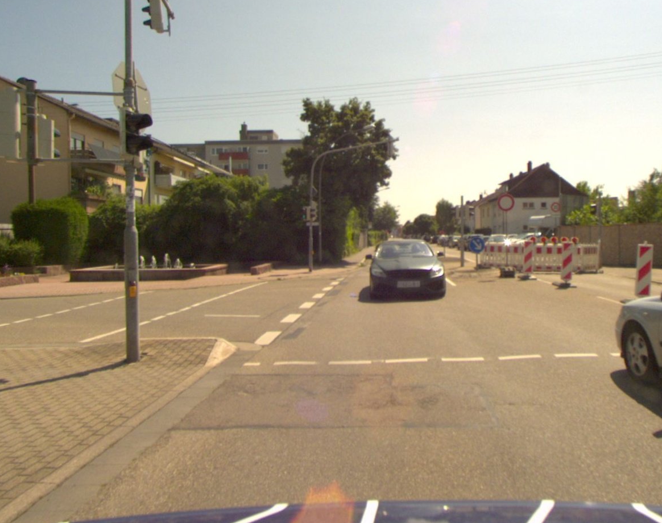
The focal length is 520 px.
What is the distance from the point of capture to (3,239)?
28263 mm

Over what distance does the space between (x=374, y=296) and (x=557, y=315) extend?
5.03 metres

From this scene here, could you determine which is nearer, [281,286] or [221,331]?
[221,331]

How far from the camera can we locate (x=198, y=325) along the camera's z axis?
425 inches

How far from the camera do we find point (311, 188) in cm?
2915

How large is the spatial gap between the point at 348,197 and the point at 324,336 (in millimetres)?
21170

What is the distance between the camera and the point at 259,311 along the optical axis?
12404 millimetres

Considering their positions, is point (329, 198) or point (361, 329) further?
point (329, 198)

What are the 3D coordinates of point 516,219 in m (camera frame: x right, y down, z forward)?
(23.77, -5.38, 63.75)

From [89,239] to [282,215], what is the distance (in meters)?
10.4

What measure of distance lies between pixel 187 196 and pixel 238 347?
888 inches

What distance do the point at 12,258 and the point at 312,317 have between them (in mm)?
21740

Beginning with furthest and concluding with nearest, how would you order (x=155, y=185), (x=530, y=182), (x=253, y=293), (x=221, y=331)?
(x=530, y=182) → (x=155, y=185) → (x=253, y=293) → (x=221, y=331)

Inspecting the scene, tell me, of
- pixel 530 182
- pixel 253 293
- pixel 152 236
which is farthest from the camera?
pixel 530 182

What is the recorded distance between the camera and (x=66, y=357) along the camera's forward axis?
26.7 ft

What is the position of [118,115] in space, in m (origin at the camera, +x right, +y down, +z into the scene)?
(-2.69, -1.88, 6.84)

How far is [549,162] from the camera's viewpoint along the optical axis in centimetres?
6671

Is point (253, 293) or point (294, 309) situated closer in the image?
point (294, 309)

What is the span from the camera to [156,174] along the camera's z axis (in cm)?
4501

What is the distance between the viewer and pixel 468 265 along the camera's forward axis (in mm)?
25376

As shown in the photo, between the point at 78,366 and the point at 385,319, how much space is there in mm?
5404

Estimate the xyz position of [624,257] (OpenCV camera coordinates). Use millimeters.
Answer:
(13901, -188, 23374)

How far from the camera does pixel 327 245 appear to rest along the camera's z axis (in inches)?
1185
